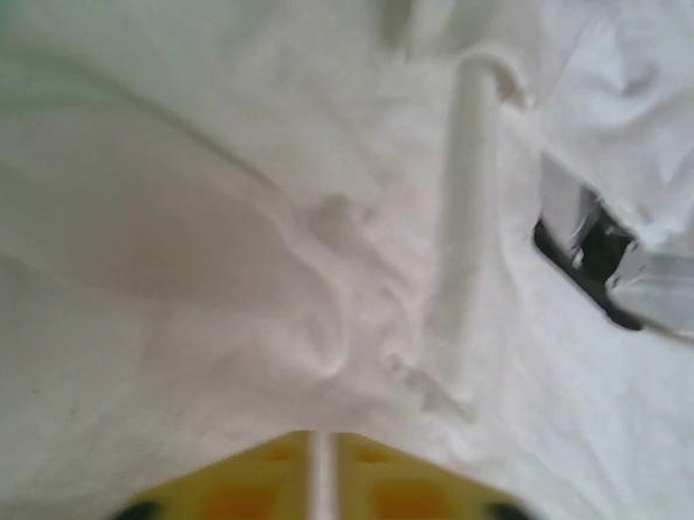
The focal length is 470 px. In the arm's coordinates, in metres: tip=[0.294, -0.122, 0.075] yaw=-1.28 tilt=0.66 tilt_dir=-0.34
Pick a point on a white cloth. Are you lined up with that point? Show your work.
White cloth: pixel (221, 165)
Going straight down, the gripper lands at: (238, 398)
Offset right in the picture ≈ -0.006 m
Offset up in the picture ≈ 0.077 m
Picture right, in the arm's axes = (cos(yaw), sin(yaw)) = (cos(-1.28), sin(-1.28)) = (0.287, -0.958)
Picture up, in the arm's axes = (-sin(yaw), cos(yaw)) = (0.958, 0.287)
Move = offset right · picture right + offset up · picture up = -0.006 · (0.287, -0.958) + 0.077 · (0.958, 0.287) = (0.072, 0.028) m
Target = tip + move = (0.294, -0.122) + (0.072, 0.028) = (0.366, -0.094) m
Length of the move = √(0.072² + 0.028²) = 0.077 m
Lined up (within 0.02 m)? 0.077 ≥ 0.02, so no
